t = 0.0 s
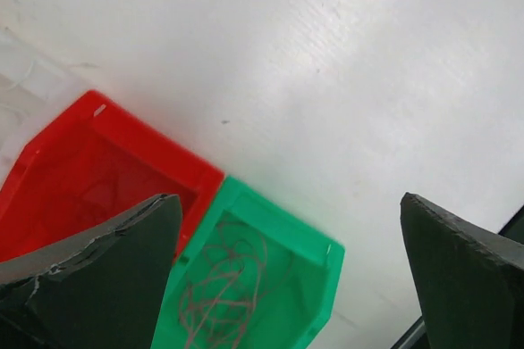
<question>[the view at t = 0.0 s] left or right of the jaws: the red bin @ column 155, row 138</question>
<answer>Looks like left.</answer>
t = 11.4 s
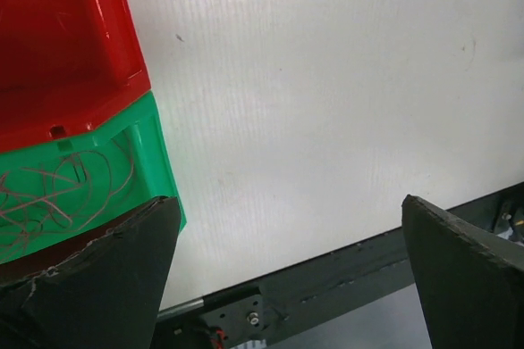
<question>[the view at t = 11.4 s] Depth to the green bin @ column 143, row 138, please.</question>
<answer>The green bin @ column 143, row 138 sits about 0.269 m away.</answer>
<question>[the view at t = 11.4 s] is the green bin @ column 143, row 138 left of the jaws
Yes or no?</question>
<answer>yes</answer>
